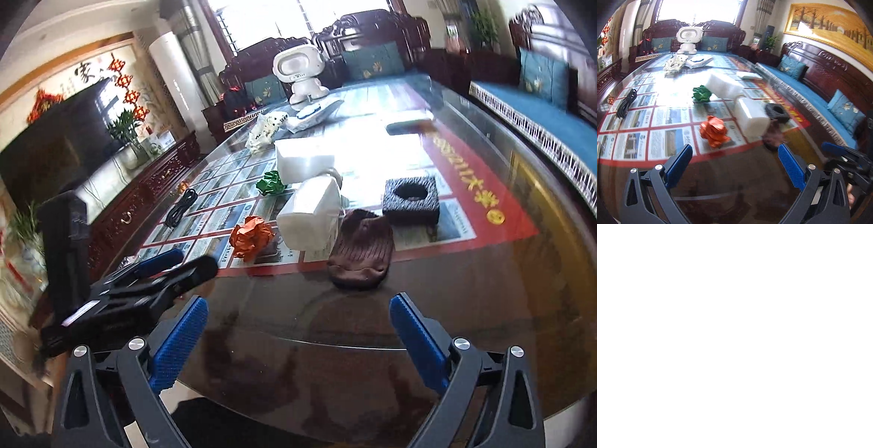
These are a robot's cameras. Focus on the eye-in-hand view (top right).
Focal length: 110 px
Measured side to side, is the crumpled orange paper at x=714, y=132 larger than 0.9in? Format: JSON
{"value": true}

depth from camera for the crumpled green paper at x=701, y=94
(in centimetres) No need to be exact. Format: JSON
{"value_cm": 27}

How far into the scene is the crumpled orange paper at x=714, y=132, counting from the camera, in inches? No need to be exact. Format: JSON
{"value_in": 7}

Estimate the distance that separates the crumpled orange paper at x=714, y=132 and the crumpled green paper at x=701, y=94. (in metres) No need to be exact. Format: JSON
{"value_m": 0.13}

